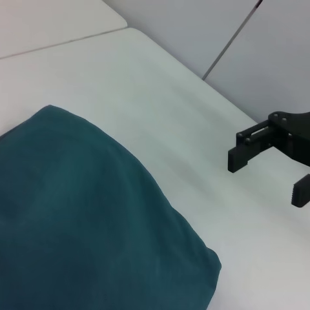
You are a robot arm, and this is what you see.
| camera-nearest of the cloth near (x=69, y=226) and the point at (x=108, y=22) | The cloth near (x=69, y=226) |
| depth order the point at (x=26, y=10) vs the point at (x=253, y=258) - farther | The point at (x=26, y=10) |
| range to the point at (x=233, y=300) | 40 centimetres |
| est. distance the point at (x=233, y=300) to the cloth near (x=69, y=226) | 18 centimetres |
